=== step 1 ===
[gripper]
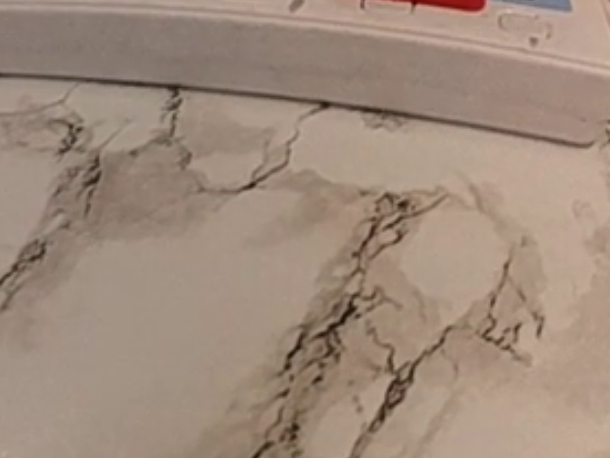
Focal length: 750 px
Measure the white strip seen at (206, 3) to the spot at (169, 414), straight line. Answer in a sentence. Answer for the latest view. The distance from the white strip seen at (206, 3) to the spot at (169, 414) is 12.5 cm.
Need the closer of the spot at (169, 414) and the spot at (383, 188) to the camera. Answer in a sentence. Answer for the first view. Of the spot at (169, 414) and the spot at (383, 188), the shallower in depth is the spot at (169, 414).
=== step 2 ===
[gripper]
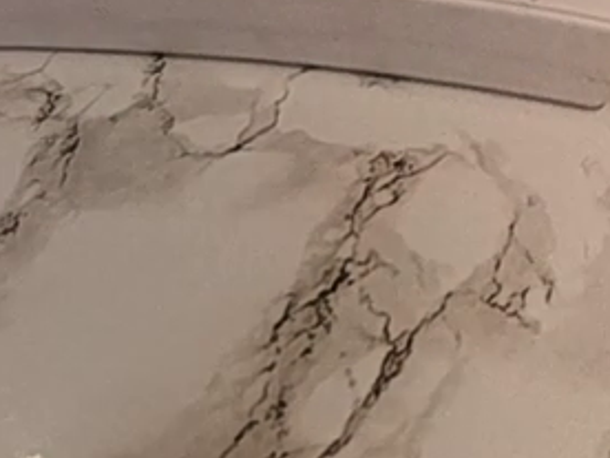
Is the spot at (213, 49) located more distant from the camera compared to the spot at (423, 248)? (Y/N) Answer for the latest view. Y
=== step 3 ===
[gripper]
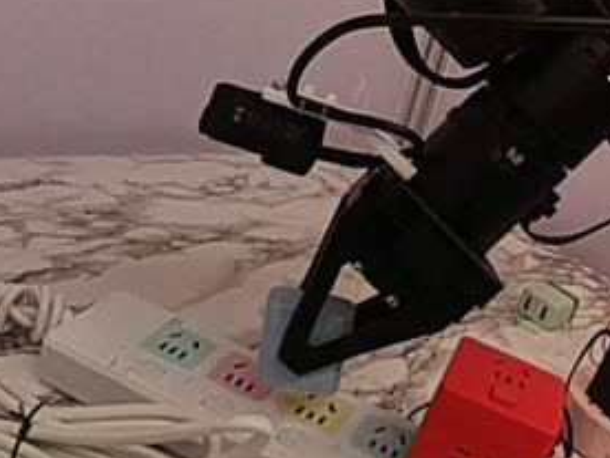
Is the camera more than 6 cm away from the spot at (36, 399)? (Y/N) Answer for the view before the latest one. Y
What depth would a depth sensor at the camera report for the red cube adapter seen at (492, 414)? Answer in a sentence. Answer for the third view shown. The distance from the camera to the red cube adapter seen at (492, 414) is 31.6 cm.
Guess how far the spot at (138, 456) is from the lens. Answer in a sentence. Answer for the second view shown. The estimated depth of the spot at (138, 456) from the camera is 12.8 cm.
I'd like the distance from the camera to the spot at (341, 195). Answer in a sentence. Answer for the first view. The picture puts the spot at (341, 195) at a depth of 20.0 cm.
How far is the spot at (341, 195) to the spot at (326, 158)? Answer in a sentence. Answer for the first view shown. distance from the spot at (341, 195) to the spot at (326, 158) is roughly 1.7 cm
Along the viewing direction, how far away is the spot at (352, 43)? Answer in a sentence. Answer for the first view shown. Looking through the camera, the spot at (352, 43) is about 21.1 cm away.
